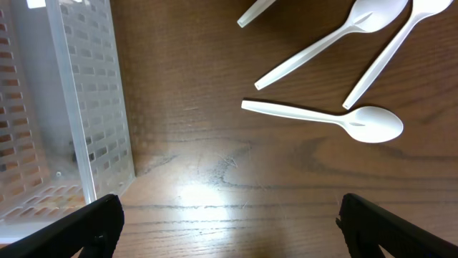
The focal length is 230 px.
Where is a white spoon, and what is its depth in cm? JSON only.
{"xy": [420, 13], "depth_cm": 21.6}
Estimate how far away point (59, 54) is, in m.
0.154
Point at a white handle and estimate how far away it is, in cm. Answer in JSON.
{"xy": [269, 108], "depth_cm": 24.0}
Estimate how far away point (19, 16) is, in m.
0.234
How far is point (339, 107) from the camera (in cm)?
23.7
